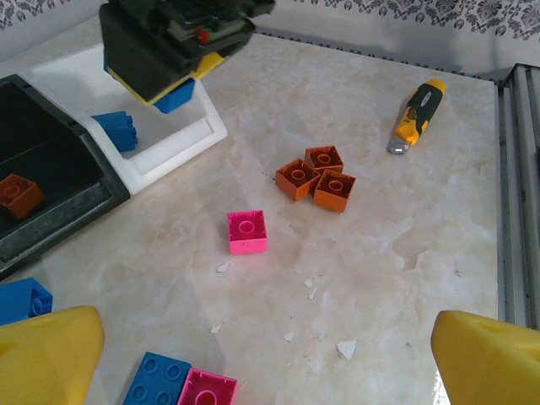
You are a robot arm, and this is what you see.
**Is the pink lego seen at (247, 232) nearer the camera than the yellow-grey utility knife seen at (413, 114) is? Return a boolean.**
True

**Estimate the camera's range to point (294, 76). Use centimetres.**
Point (294, 76) sits about 49 cm away.

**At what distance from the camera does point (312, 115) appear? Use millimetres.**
Looks like 426 mm.

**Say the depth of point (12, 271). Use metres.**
Its depth is about 0.25 m.

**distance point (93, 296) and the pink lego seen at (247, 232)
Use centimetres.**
The distance is about 13 cm.

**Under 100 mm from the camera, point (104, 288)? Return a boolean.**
False

